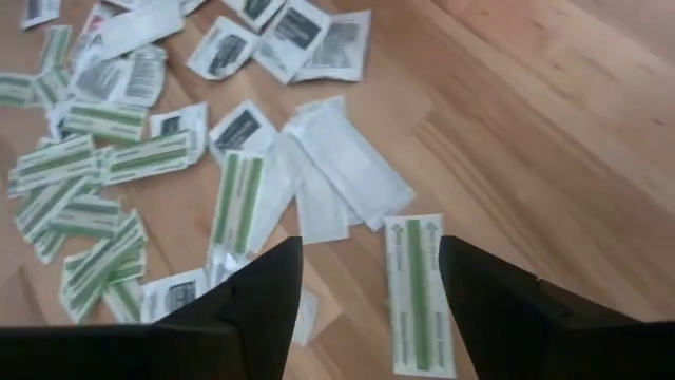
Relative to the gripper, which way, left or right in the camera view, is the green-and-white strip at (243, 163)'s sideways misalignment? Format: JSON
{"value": "left"}
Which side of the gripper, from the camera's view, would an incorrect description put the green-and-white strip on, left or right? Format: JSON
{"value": "right"}
